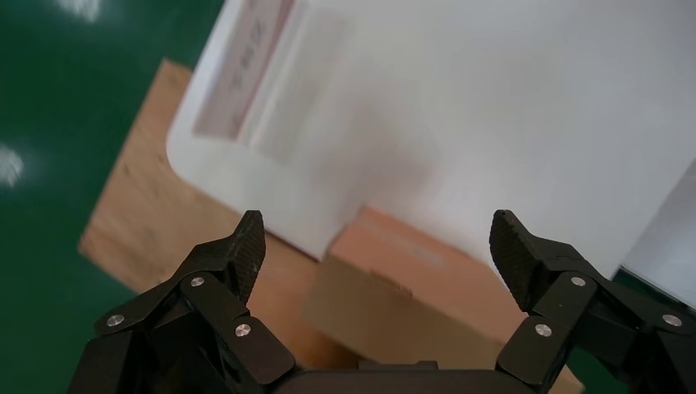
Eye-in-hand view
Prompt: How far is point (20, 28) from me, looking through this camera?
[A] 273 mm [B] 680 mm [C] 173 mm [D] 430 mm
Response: D

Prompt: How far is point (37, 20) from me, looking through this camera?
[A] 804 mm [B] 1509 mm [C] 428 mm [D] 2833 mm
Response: C

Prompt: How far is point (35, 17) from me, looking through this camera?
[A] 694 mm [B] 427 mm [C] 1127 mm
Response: B

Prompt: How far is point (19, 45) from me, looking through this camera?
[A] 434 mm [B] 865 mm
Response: A

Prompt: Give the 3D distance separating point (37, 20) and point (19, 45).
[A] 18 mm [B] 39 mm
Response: B

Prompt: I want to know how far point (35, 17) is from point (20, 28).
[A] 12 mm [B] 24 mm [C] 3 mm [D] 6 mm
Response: B

